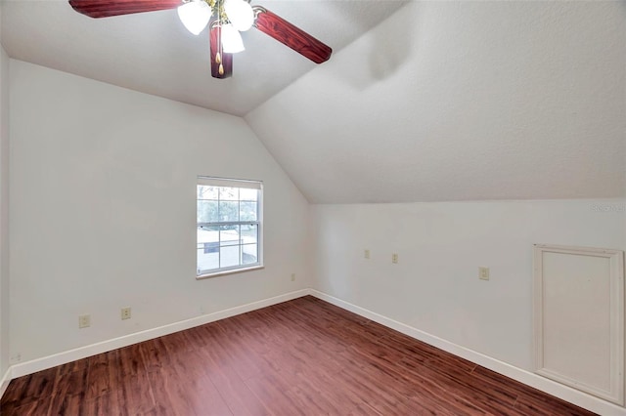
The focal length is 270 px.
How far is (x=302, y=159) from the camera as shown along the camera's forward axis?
331 centimetres

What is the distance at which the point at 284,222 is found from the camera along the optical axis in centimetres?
381

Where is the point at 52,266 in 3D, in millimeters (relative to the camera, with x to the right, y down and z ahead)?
(-2216, 495, 2256)

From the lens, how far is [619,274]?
5.61 feet

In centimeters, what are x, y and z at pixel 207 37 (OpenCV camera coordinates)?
(-71, -116, 180)

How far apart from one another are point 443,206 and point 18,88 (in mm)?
3781

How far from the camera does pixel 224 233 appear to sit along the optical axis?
3357 millimetres

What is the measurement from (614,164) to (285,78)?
7.65 feet

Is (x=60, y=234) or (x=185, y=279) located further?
(x=185, y=279)

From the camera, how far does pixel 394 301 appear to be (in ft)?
9.86

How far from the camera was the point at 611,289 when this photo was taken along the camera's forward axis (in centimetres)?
174

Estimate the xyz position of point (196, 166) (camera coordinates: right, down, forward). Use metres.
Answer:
(-1.32, -0.47, 3.00)

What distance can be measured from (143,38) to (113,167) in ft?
4.22

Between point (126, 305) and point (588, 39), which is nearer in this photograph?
point (588, 39)

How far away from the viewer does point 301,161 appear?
3.36m

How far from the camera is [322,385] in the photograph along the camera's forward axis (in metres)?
2.04

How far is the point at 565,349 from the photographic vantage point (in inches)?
75.4

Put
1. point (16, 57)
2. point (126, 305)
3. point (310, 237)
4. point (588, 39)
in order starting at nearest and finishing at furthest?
1. point (588, 39)
2. point (16, 57)
3. point (126, 305)
4. point (310, 237)

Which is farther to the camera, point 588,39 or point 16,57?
point 16,57

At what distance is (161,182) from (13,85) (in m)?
1.25

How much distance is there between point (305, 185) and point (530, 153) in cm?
252

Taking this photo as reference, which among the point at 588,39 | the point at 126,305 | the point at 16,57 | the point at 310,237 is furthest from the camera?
the point at 310,237

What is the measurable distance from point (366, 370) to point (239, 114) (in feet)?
9.93
